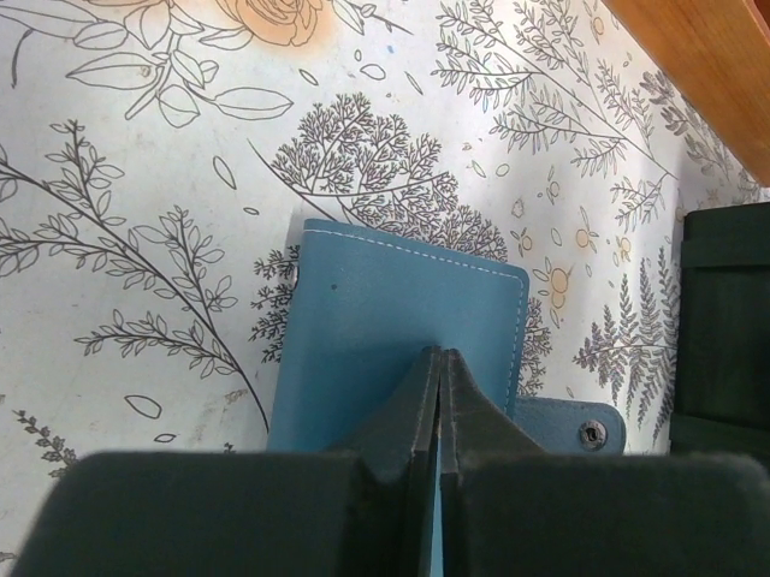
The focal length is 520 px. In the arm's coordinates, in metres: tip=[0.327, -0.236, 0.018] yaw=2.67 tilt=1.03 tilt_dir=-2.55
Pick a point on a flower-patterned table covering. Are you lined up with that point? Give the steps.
Flower-patterned table covering: at (473, 125)
Going straight down, the gripper lands at: (402, 351)
Gap right in the image ≈ 0.030 m
Gap up in the image ≈ 0.077 m
Image right, in the arm's axes = (cos(yaw), sin(yaw)) = (cos(2.67), sin(2.67)) = (-0.891, 0.454)
Image up, in the arm's axes = (-sin(yaw), cos(yaw)) = (-0.454, -0.891)
Move = gap right × image right + gap up × image up = 0.030 × (-0.891, 0.454) + 0.077 × (-0.454, -0.891) = (-0.062, -0.055) m
Goal = tip + move = (0.327, -0.236) + (-0.062, -0.055) = (0.265, -0.291) m
Distance to move = √((-0.062)² + (-0.055)²) = 0.083 m
Lined up (within 0.02 m)? 0.083 ≥ 0.02, so no
